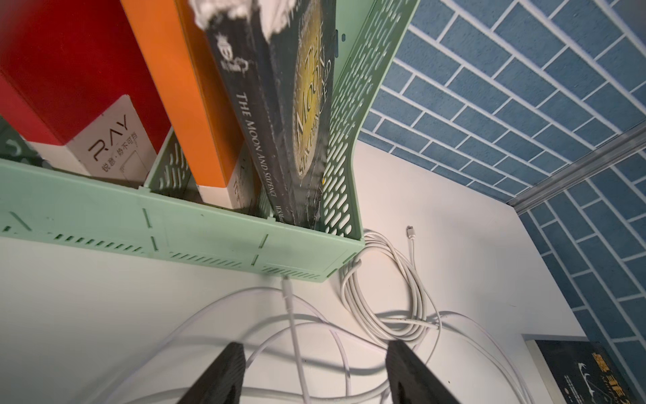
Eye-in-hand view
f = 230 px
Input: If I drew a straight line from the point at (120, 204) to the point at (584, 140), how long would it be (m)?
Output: 0.829 m
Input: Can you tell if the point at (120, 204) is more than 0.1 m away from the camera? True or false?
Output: True
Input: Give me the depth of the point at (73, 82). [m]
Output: 0.121 m
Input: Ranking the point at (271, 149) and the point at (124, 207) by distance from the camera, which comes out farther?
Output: The point at (124, 207)
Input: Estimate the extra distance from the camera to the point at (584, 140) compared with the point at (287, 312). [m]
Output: 0.288 m
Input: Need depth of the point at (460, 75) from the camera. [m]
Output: 0.389 m
